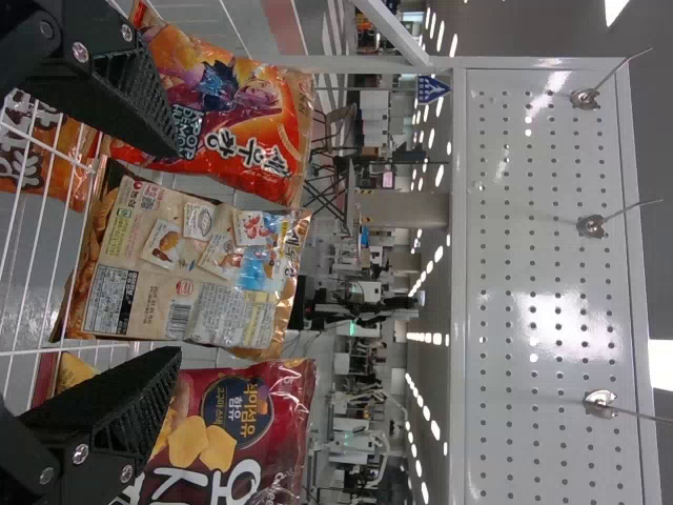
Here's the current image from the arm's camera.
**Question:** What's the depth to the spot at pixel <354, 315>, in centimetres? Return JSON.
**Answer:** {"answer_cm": 433.0}

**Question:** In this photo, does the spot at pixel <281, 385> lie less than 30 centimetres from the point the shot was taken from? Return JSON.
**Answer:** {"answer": false}

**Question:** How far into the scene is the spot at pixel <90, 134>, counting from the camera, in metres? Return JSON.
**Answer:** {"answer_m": 0.385}

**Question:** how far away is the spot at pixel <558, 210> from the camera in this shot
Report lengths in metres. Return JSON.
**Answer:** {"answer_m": 0.426}

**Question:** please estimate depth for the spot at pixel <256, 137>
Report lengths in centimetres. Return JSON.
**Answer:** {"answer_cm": 43.9}

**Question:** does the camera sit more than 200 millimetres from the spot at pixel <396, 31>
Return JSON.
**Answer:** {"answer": true}

